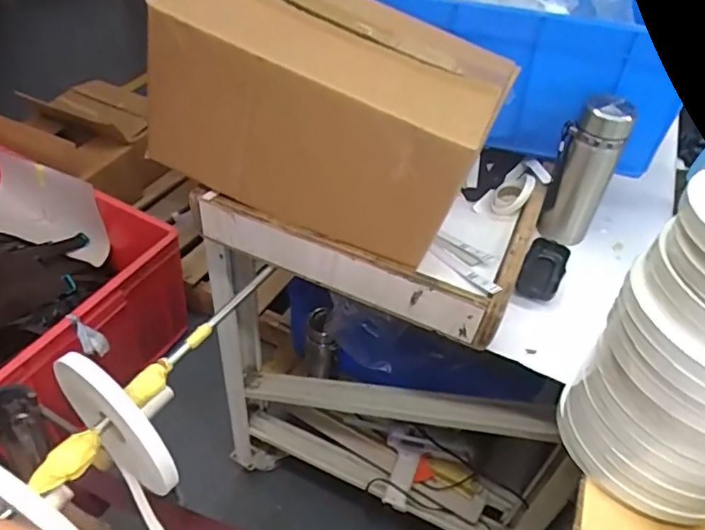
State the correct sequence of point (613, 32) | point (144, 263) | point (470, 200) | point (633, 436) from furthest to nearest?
point (144, 263) > point (470, 200) > point (613, 32) > point (633, 436)

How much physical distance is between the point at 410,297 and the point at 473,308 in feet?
0.23

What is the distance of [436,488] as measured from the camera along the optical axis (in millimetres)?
1040

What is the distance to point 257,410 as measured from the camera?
1176 mm

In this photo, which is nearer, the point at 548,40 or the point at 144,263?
the point at 548,40

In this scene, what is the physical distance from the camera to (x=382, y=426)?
3.637 ft

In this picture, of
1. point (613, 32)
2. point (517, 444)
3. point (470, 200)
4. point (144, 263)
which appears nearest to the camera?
point (613, 32)

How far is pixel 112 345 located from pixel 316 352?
0.48 m

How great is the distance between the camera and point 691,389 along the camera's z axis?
0.39 metres

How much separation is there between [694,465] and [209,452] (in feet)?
3.74

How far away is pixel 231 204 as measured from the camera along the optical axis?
0.66m

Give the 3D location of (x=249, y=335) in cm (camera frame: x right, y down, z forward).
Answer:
(-19.4, 13.3, 104.1)

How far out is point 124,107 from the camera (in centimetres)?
184.0

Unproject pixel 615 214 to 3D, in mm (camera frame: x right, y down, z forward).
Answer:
(401, -77, 843)

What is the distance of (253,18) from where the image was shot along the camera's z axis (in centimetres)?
72.1

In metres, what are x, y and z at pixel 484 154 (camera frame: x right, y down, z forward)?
(0.205, -0.171, 0.858)

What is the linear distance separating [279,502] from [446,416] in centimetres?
67.2

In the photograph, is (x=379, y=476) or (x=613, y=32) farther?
(x=379, y=476)

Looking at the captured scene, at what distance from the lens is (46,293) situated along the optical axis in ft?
4.57

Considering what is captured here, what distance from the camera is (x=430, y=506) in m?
1.03

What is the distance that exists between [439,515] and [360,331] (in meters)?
0.39

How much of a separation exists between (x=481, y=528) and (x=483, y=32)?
862 millimetres
